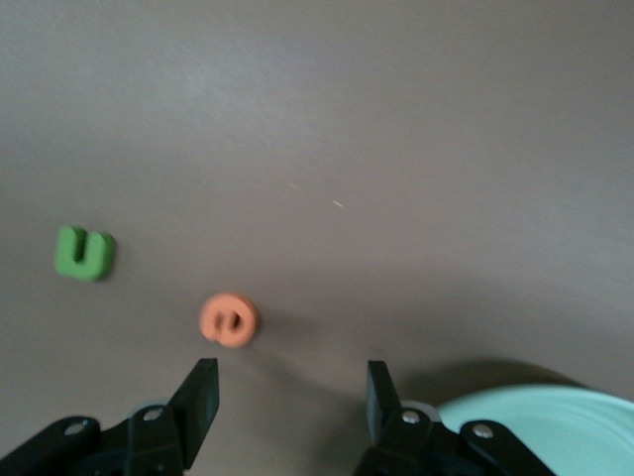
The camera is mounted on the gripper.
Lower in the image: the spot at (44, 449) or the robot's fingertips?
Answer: the spot at (44, 449)
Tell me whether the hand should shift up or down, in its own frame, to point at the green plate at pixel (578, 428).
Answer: down
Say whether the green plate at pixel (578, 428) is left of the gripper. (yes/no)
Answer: no
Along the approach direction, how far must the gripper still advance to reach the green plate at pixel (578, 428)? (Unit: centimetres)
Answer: around 1.8 cm
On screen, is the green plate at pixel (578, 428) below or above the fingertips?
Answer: below
